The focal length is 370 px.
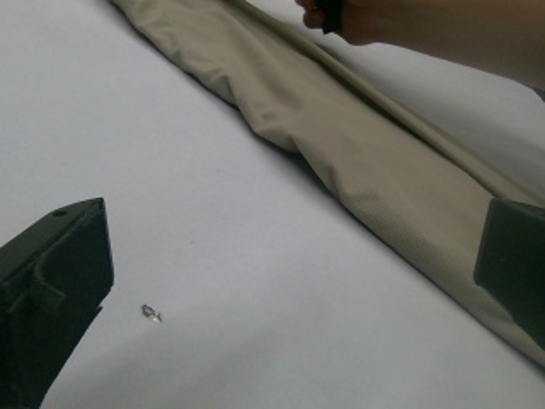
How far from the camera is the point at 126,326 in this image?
4.77 inches

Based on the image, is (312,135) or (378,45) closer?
(312,135)

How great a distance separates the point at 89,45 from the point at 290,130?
0.15 metres

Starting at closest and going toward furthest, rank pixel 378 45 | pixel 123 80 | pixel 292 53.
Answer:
pixel 123 80 < pixel 292 53 < pixel 378 45

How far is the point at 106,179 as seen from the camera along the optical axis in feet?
0.54

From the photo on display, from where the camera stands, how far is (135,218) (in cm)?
15.5

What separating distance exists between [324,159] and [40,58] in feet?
0.61

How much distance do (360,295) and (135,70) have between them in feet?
0.66

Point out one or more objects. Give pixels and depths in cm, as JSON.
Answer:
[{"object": "trousers", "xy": [368, 154], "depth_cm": 25.8}]

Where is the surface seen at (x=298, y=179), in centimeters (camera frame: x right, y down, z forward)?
(1.5, -1.4, 21.5)

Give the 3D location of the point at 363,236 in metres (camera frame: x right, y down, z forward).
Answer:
(0.048, 0.017, 0.199)

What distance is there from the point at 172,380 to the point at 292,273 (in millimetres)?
67

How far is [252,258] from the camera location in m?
0.16

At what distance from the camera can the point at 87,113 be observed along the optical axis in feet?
0.64

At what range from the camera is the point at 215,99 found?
0.25 m

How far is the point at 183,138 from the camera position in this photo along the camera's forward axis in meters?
0.21

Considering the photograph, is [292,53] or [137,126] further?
[292,53]

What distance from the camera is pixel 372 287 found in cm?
17.3
